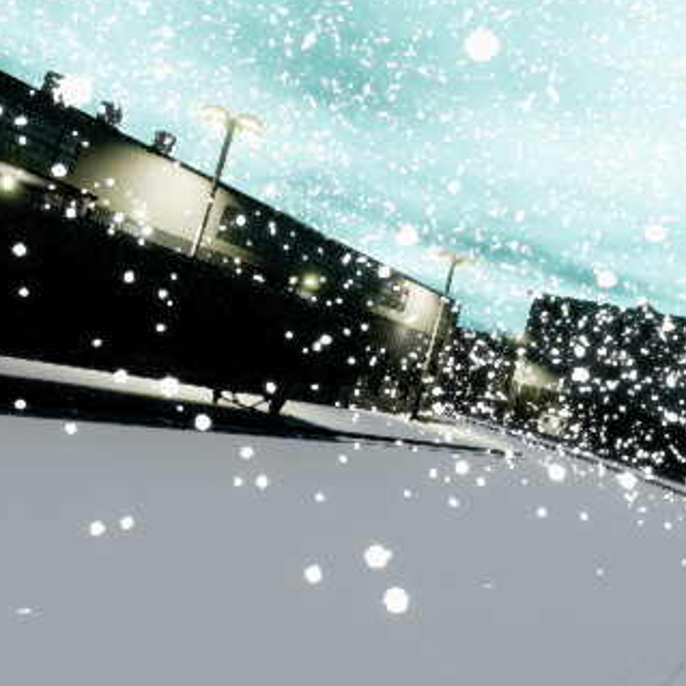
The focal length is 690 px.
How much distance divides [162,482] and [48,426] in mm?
3066

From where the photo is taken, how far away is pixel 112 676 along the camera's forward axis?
5.22m

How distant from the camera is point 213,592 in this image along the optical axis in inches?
289

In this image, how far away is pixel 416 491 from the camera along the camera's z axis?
17177 mm

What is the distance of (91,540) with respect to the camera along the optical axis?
773 centimetres

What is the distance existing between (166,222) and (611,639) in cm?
2099

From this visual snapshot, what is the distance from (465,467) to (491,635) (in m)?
1.94

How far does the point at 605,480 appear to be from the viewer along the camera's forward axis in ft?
129

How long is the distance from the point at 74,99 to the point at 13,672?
154 inches

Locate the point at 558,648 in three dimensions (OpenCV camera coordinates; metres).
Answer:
(2.57, 3.65, 8.81)

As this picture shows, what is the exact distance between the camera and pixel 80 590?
6.46 m

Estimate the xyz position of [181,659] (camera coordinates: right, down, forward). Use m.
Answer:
(-1.32, 2.53, 5.77)

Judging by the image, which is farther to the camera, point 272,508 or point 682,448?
point 682,448

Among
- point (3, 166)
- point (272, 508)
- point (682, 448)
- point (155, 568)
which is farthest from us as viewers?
point (682, 448)

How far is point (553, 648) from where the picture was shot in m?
8.77

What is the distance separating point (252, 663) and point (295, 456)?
435 inches

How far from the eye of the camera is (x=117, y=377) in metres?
7.38

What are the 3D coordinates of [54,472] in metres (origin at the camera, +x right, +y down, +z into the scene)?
(-4.14, 1.81, 9.90)

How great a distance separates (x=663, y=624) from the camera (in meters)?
11.1

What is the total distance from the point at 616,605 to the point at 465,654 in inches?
205

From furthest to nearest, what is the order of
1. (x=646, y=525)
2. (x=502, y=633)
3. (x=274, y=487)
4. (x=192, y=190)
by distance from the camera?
(x=192, y=190), (x=646, y=525), (x=274, y=487), (x=502, y=633)

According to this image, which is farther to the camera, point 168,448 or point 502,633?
point 168,448

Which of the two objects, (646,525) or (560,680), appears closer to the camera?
(560,680)
